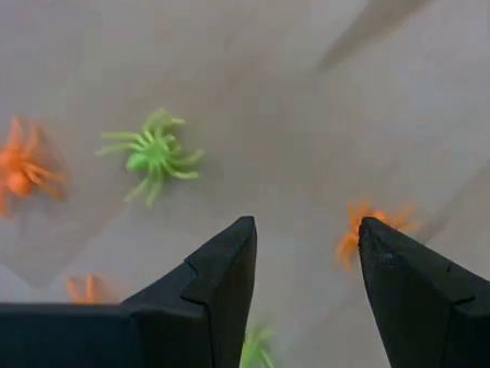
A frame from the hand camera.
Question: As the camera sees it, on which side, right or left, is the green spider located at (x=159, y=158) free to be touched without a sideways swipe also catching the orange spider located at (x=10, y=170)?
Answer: Right.

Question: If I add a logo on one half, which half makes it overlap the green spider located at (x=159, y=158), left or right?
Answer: Left.

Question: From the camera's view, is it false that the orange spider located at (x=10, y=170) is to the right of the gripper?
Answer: Yes.

